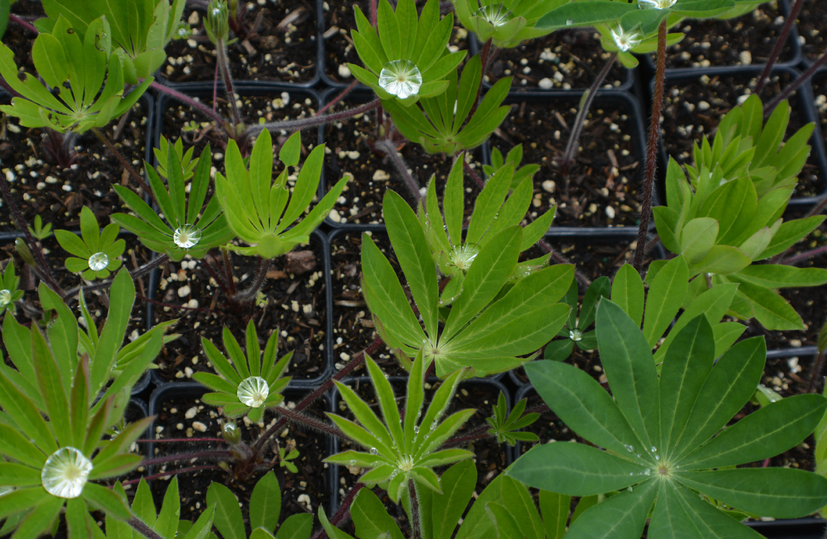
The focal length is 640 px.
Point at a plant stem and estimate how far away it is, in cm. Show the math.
Location: (652, 148)
Edge pixels: (639, 272), (664, 19)
Size in the image = √((664 − 639)² + (272 − 19)²) = 254 px
Physical size ≈ 7.7 cm
Depth = focal length × physical size ÷ size in the image = 640 × 7.7 ÷ 254 = 19.4 cm
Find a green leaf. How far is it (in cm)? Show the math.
Location: (632, 366)
Edge pixels: (617, 305), (650, 457)
Size in the image = √((650 − 617)² + (457 − 305)²) = 156 px
Physical size ≈ 3.6 cm
Depth = focal length × physical size ÷ size in the image = 640 × 3.6 ÷ 156 = 14.8 cm
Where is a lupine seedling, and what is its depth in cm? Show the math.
Location: (474, 306)
Edge pixels: (363, 269), (561, 325)
Size in the image = √((561 − 363)² + (325 − 269)²) = 206 px
Physical size ≈ 5.5 cm
Depth = focal length × physical size ÷ size in the image = 640 × 5.5 ÷ 206 = 17.1 cm
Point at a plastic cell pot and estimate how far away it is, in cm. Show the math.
Location: (400, 391)
Edge pixels: (333, 441), (510, 398)
Size in the image = √((510 − 333)² + (441 − 398)²) = 182 px
Physical size ≈ 6.8 cm
Depth = focal length × physical size ÷ size in the image = 640 × 6.8 ÷ 182 = 23.9 cm
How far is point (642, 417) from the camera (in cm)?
15.1
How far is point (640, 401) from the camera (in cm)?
15.0
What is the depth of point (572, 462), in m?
0.135
